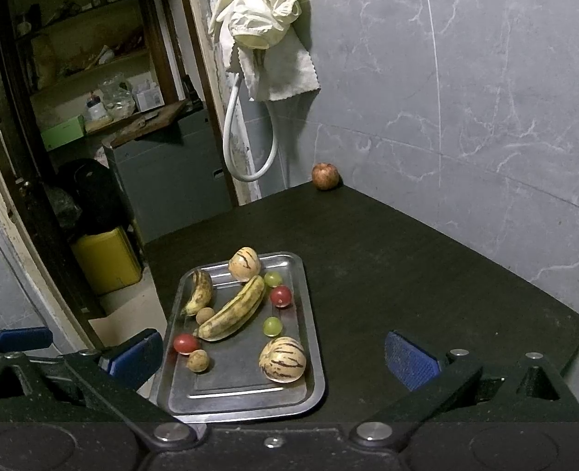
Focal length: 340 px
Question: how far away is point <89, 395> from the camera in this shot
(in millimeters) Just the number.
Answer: 64

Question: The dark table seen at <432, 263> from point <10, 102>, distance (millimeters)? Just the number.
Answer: 1747

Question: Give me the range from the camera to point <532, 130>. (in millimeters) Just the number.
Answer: 361

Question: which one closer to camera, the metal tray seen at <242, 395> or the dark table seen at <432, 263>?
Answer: metal tray

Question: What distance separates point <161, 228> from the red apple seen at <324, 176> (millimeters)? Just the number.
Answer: 885

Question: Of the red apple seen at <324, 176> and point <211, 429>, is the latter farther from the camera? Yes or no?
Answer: No

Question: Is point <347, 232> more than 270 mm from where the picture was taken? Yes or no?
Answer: Yes

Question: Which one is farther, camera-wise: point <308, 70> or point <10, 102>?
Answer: point <10, 102>

